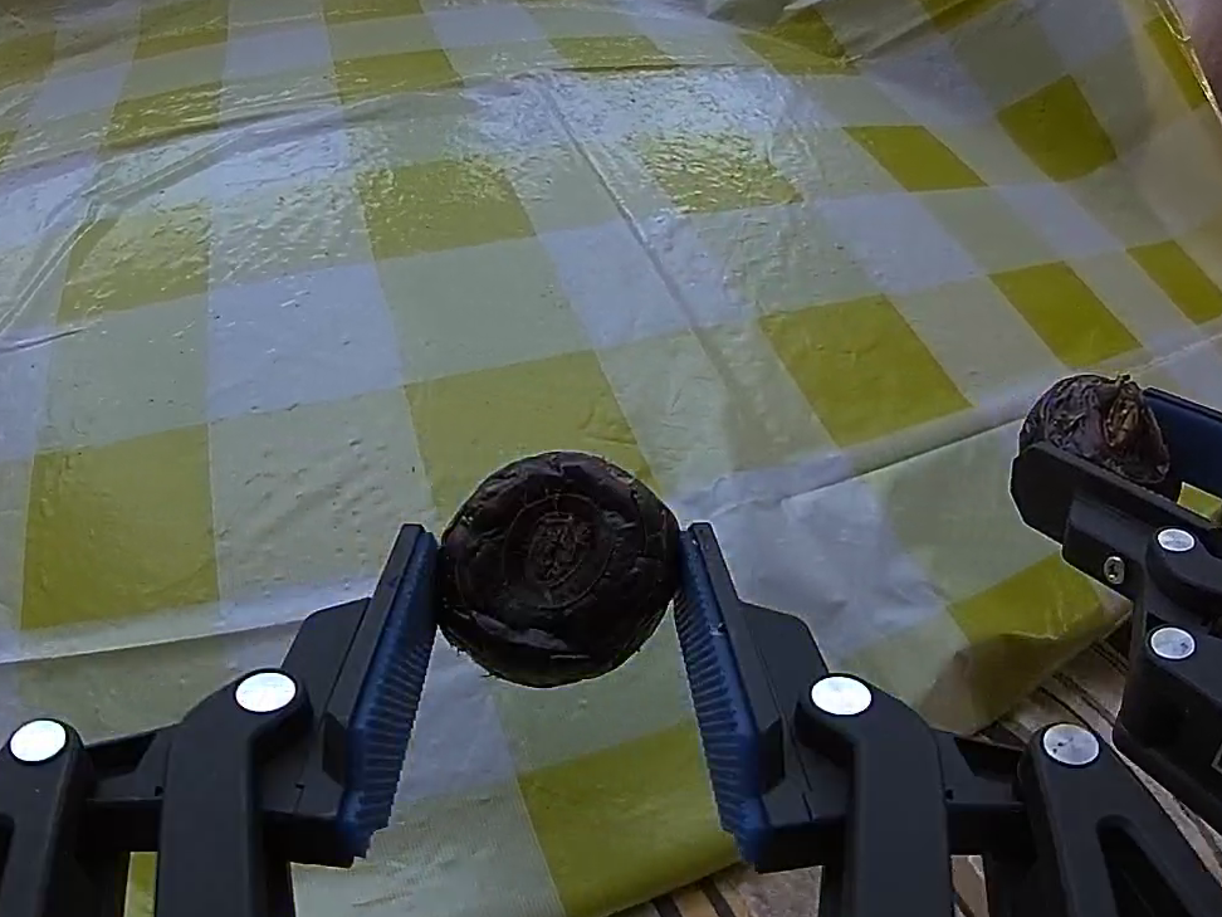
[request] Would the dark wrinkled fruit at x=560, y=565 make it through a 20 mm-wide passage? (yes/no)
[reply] No.
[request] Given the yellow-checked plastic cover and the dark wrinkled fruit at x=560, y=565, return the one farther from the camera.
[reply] The yellow-checked plastic cover.
